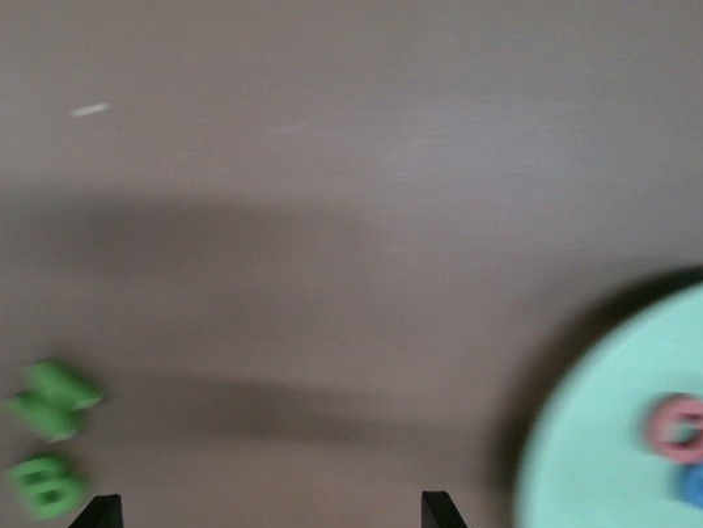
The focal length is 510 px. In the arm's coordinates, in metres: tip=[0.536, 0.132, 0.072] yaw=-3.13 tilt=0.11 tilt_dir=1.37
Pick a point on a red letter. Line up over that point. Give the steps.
Red letter: at (685, 427)
Going straight down, the gripper lands at: (284, 407)
Offset right in the image ≈ 0.188 m
Offset up in the image ≈ -0.012 m
Image right, in the arm's axes = (cos(yaw), sin(yaw)) = (cos(-3.13), sin(-3.13)) = (-1.000, -0.012)
Image up, in the arm's axes = (-sin(yaw), cos(yaw)) = (0.012, -1.000)
Move = offset right · image right + offset up · image up = 0.188 · (-1.000, -0.012) + (-0.012) · (0.012, -1.000) = (-0.188, 0.010) m
Target = tip + move = (0.536, 0.132) + (-0.188, 0.010) = (0.348, 0.142) m
Distance to move = √((-0.188)² + 0.010²) = 0.188 m
Lined up before the move (within 0.02 m)? 0.188 ≥ 0.02, so no
